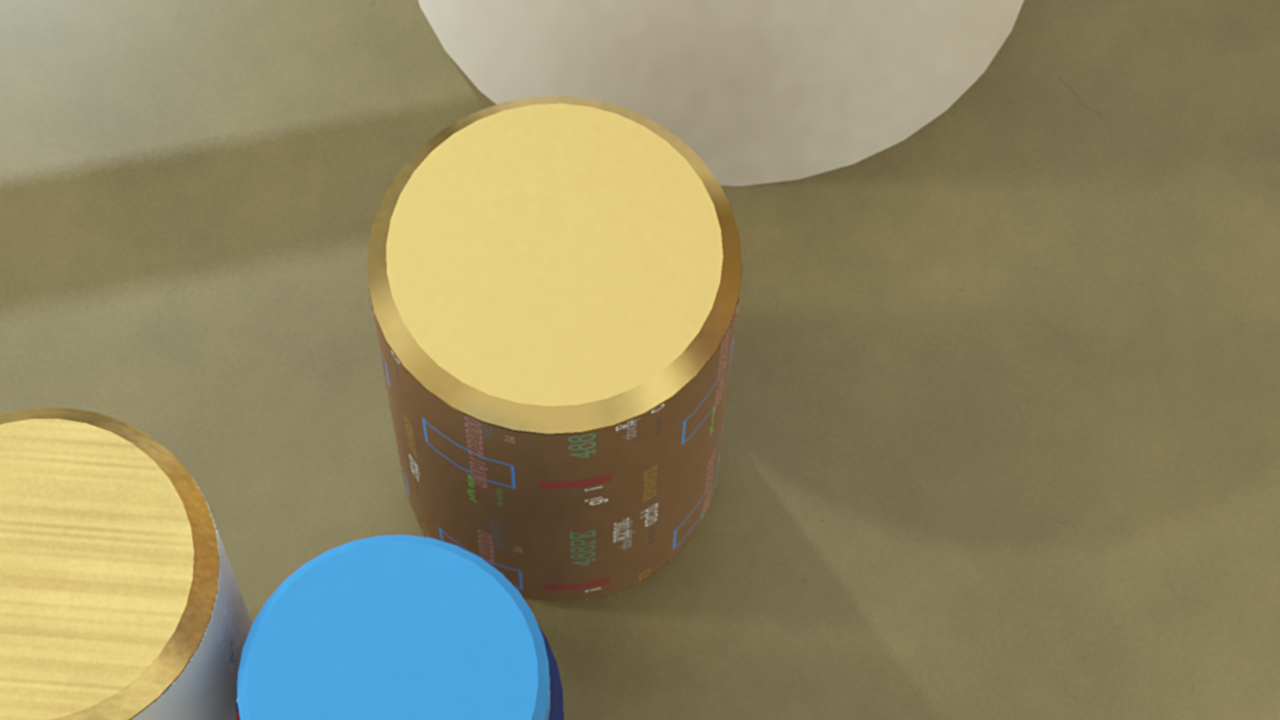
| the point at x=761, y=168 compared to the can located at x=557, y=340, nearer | the can located at x=557, y=340 |
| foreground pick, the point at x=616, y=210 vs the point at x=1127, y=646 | the point at x=616, y=210 |
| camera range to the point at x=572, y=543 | 0.563 m |
